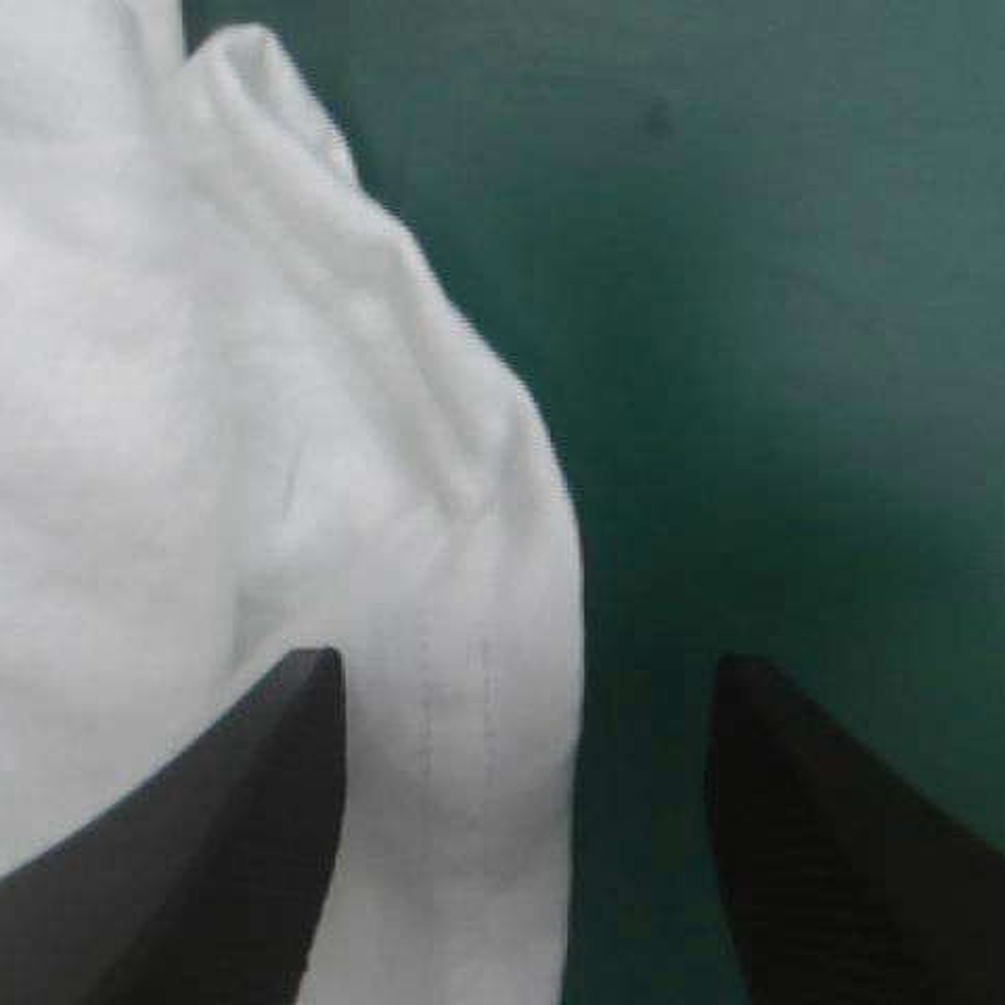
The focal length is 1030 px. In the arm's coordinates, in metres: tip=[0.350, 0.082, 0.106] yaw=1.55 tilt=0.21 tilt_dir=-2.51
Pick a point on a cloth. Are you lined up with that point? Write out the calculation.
Cloth: pixel (185, 430)
Going straight down, the gripper lands at: (533, 693)
Gap right in the picture ~ -0.045 m
Gap up in the picture ~ 0.032 m
Picture right, in the arm's axes = (cos(yaw), sin(yaw)) = (cos(1.55), sin(1.55)) = (0.021, 1.000)
Picture up, in the arm's axes = (-sin(yaw), cos(yaw)) = (-1.000, 0.021)
Move = gap right * picture right + gap up * picture up = -0.045 * (0.021, 1.000) + 0.032 * (-1.000, 0.021) = (-0.033, -0.044) m
Target = tip + move = (0.350, 0.082) + (-0.033, -0.044) = (0.317, 0.038) m
Length of the move = sqrt((-0.033)**2 + (-0.044)**2) = 0.055 m
Lined up (within 0.02 m)? 0.055 >= 0.02, so no
